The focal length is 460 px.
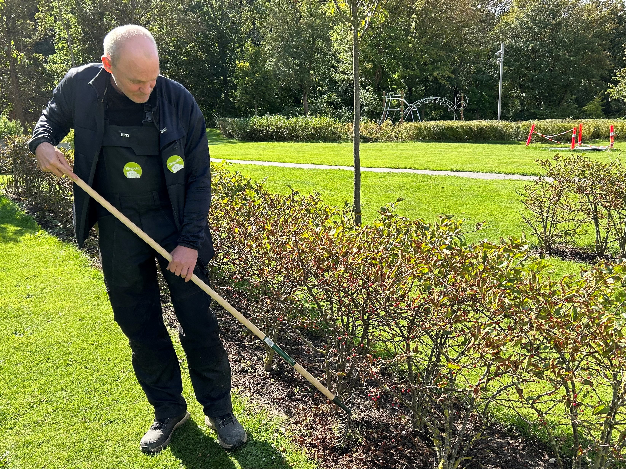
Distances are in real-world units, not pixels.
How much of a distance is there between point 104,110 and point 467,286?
2.07m

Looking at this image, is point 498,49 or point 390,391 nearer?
point 390,391

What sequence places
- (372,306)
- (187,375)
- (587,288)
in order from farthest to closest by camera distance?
(187,375) > (372,306) > (587,288)

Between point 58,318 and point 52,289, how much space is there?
2.64ft

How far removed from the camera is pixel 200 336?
2660mm

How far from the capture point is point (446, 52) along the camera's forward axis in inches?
1389

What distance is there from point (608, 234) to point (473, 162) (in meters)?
7.57

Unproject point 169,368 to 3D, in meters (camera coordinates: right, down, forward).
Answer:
(-0.89, 0.83, 2.84)

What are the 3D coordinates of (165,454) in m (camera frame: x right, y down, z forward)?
(-0.89, 1.33, 2.77)

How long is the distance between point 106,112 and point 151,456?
2.02 meters

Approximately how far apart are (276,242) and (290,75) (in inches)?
1424

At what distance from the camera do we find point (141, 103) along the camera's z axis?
247 cm

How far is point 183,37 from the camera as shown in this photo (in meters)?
36.3

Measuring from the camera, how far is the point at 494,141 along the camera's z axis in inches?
838

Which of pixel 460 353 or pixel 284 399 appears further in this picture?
pixel 284 399

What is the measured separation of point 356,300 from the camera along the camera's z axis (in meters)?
2.70

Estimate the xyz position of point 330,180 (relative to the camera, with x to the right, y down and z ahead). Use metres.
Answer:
(0.39, -1.21, 10.21)

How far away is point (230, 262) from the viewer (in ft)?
13.7

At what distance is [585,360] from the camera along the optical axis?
2.21 metres

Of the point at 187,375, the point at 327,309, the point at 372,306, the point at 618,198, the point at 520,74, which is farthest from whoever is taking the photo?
the point at 520,74

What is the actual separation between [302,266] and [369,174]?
8.71m

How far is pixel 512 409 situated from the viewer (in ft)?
9.76
